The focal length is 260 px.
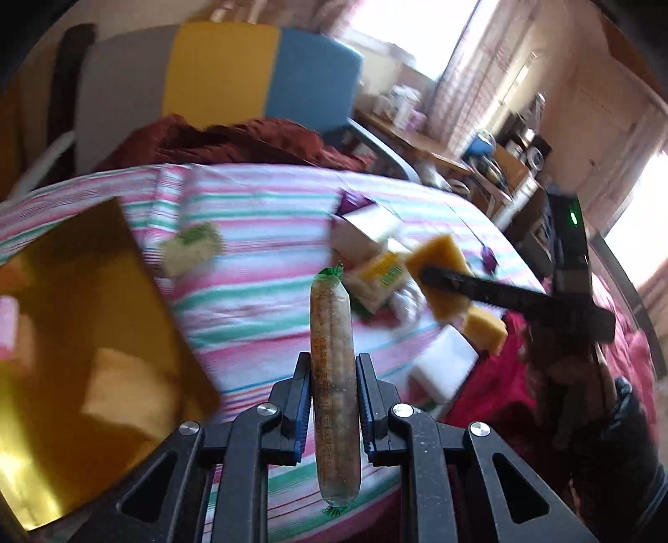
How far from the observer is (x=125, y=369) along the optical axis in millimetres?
131

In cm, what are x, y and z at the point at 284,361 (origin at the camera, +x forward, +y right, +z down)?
(22.5, -4.4, 6.2)

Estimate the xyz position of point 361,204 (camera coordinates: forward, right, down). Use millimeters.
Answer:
(373, 44, -134)

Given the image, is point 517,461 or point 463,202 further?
point 463,202

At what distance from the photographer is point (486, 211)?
5.877 ft

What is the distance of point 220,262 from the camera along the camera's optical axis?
0.27 m

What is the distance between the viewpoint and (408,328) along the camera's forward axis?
11.96 inches

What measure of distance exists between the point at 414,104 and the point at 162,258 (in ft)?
4.48

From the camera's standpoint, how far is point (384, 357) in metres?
0.27

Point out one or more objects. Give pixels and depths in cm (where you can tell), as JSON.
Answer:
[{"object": "open gold box", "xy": [84, 313]}, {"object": "long cracker packet", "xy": [332, 326], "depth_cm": 11.5}, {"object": "striped tablecloth", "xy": [259, 233], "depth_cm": 32.0}]

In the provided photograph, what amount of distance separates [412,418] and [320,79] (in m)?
1.09

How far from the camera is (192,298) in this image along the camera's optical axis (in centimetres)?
23.2

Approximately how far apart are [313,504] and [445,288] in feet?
0.71

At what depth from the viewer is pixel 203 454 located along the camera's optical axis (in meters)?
0.06

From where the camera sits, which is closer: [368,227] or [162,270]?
[162,270]

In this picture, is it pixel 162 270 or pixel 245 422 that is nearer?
pixel 245 422

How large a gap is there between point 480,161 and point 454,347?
186.7 cm

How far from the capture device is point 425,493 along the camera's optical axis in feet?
0.15
